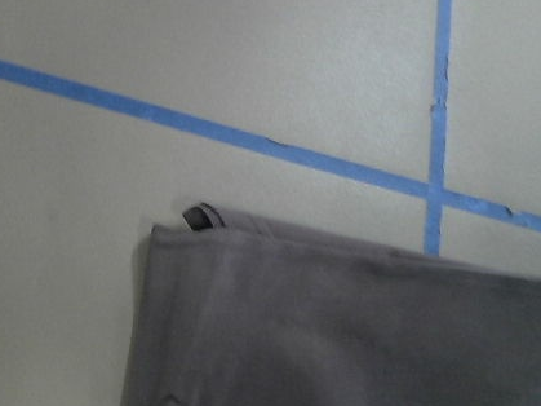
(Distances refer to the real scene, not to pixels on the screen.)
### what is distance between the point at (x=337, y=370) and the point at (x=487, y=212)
The straight-line distance between the point at (x=337, y=370) and the point at (x=487, y=212) is 133 mm.

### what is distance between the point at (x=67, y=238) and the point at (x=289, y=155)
The straight-line distance between the point at (x=67, y=238) and the point at (x=289, y=155) is 122 mm.

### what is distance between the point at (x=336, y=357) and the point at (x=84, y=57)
The straight-line distance between the point at (x=336, y=357) and the point at (x=84, y=57) is 198 mm.

